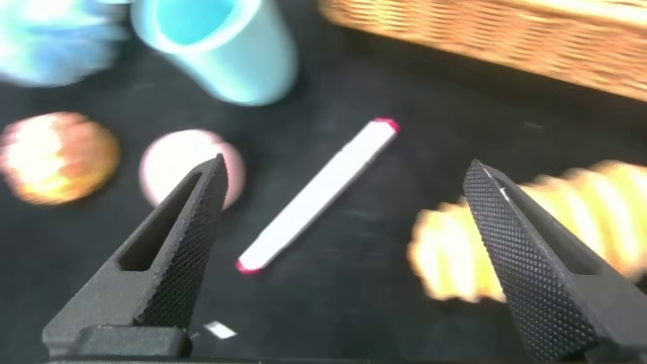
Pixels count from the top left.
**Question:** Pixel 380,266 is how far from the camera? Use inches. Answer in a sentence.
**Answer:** It's about 9.3 inches away.

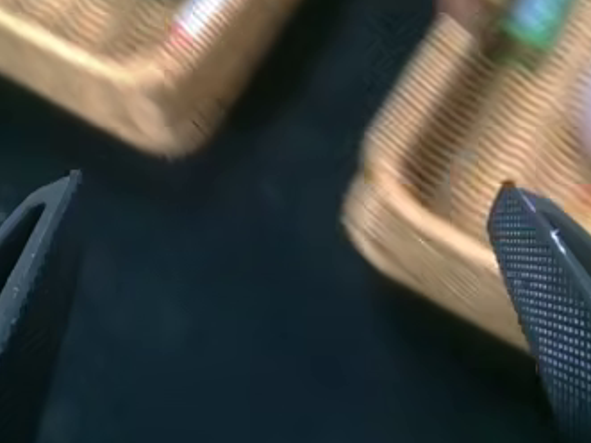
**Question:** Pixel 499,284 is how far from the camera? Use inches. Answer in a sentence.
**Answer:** It's about 9.1 inches away.

